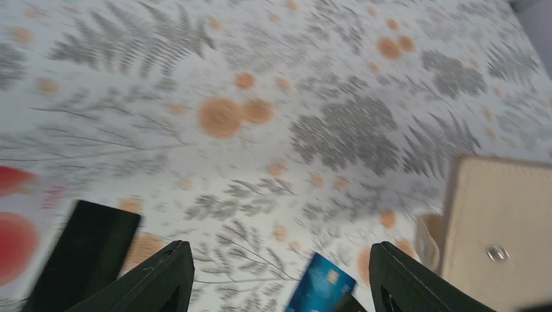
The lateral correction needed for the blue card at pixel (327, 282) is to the right.
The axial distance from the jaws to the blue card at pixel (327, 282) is 11.9 cm.
